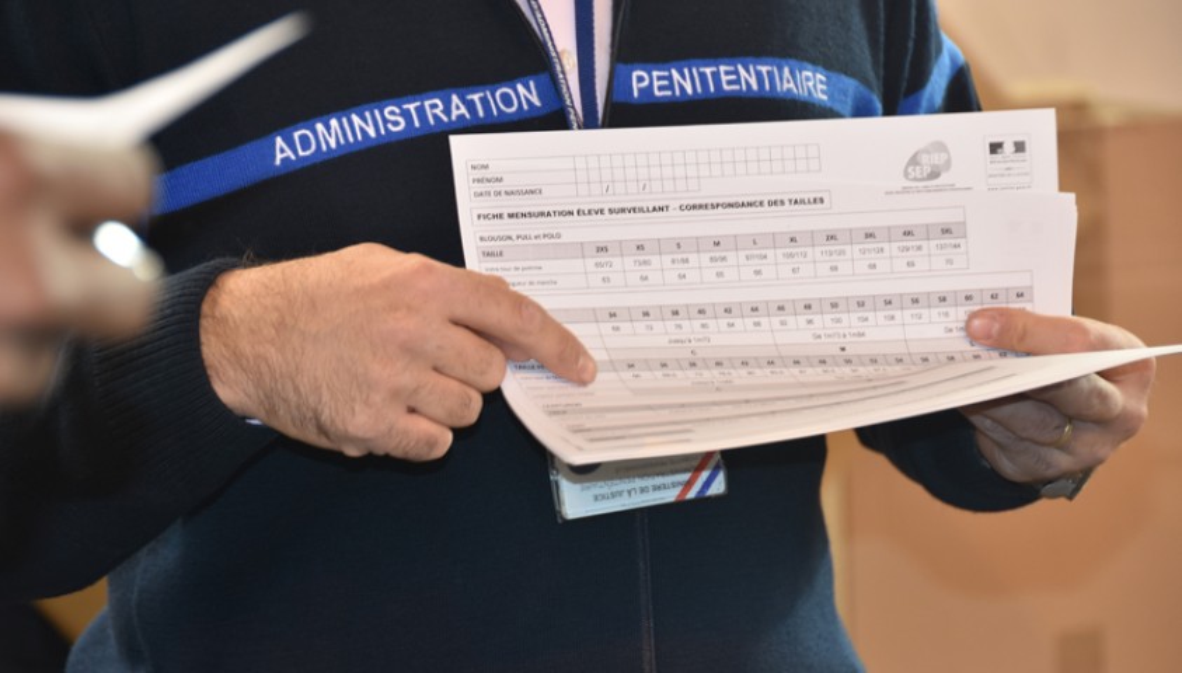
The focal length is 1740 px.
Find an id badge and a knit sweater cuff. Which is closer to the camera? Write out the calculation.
Id badge: at (634, 484), depth ≈ 91.9 cm
Knit sweater cuff: at (174, 397), depth ≈ 81.0 cm
Comparison: 81.0 < 91.9
Answer: knit sweater cuff
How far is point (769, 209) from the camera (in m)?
0.892
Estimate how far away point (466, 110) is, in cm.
93.6
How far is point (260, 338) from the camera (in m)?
0.820
